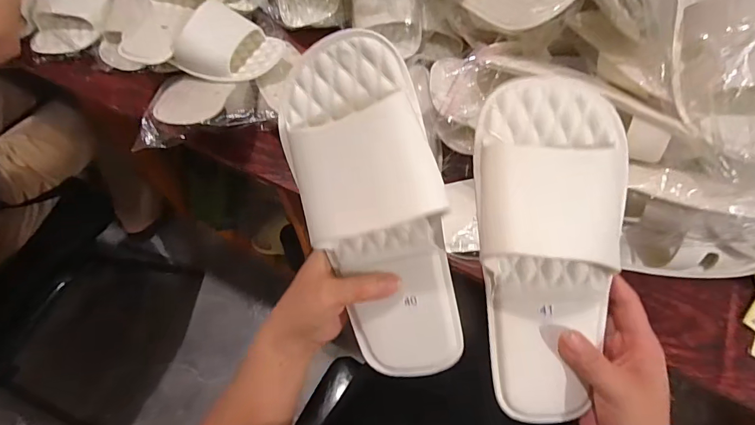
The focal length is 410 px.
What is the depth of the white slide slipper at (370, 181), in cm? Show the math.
Edges: (328, 34), (432, 374)
Physical size across the line of sight ≈ 27.3 cm
Size in pixels = √((432 - 328)² + (374 - 34)²) = 356 px
Distance = focal length × physical size / size in pixels = 410 × 27.3 / 356 = 31.4 cm
